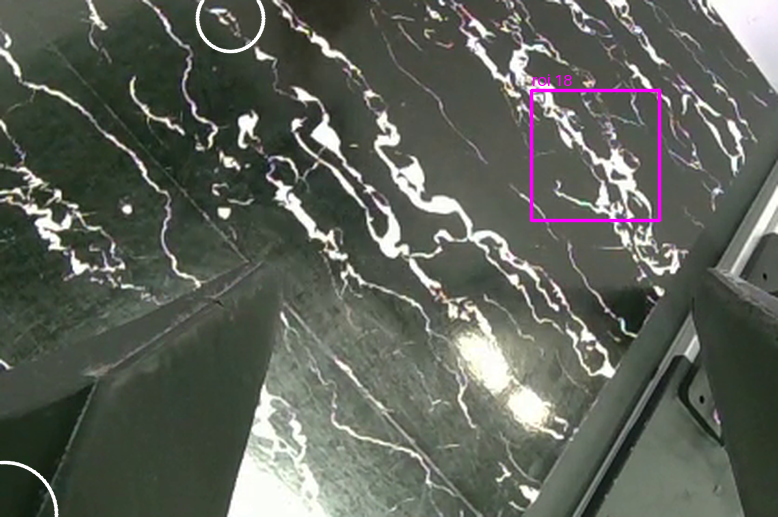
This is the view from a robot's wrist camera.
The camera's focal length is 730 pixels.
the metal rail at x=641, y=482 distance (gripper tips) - 0.407 m
